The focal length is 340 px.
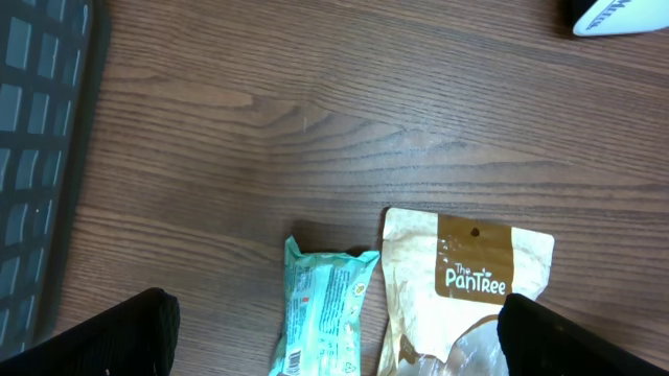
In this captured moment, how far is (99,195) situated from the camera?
289 mm

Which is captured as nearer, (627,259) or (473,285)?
(473,285)

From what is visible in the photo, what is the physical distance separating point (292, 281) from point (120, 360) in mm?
195

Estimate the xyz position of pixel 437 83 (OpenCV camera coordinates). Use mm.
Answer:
(87, -91, 289)

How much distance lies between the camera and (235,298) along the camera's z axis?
0.979ft

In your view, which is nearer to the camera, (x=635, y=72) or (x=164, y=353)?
(x=164, y=353)

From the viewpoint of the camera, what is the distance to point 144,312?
8.3cm

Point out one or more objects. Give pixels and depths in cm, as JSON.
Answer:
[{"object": "pouch", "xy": [460, 287], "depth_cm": 27.0}, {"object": "teal packet", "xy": [319, 307], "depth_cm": 27.4}]

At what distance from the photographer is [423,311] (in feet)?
0.875

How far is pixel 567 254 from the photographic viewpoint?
0.302m

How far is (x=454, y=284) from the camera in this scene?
26.9cm

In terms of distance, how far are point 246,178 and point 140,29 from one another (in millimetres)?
152

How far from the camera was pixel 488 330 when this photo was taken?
0.274m

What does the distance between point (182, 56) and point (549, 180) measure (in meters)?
0.334

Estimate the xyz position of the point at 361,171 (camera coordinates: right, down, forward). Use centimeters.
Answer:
(2.2, -1.5, 29.3)

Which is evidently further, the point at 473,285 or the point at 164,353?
the point at 473,285

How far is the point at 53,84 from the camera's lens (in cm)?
21.8

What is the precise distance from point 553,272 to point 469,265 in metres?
0.092
